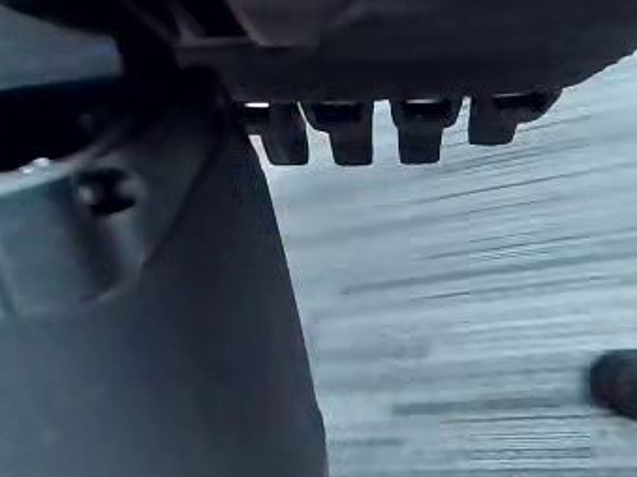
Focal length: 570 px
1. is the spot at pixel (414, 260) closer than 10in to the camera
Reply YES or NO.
NO
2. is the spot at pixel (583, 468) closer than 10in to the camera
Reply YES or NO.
NO
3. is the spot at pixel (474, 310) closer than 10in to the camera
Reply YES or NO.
NO
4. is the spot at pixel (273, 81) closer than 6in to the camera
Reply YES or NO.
YES
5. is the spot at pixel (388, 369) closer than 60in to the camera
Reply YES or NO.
YES
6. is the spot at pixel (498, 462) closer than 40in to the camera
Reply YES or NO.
YES
